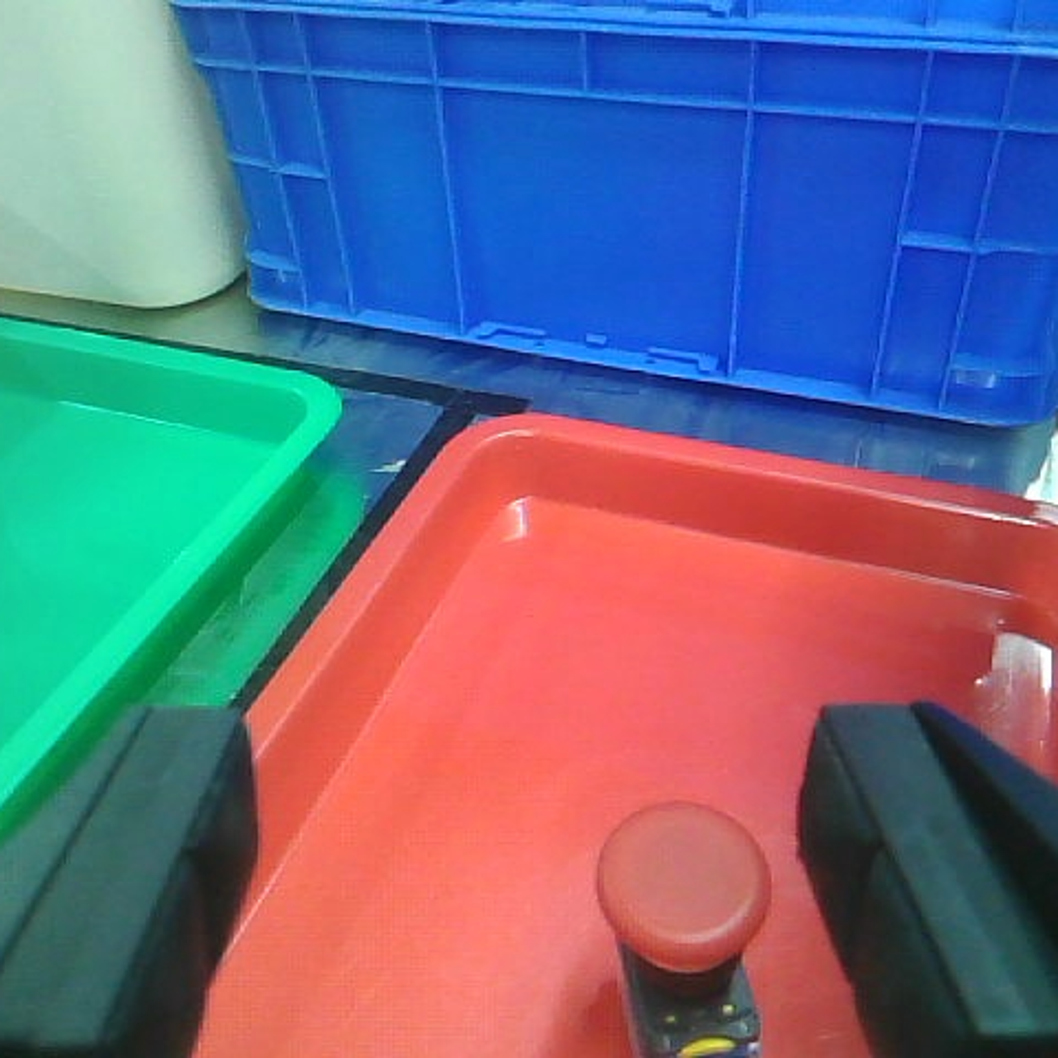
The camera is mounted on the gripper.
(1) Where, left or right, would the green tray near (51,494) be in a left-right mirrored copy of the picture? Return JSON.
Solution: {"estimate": "right"}
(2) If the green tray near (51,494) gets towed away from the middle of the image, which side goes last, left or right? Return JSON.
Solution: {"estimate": "right"}
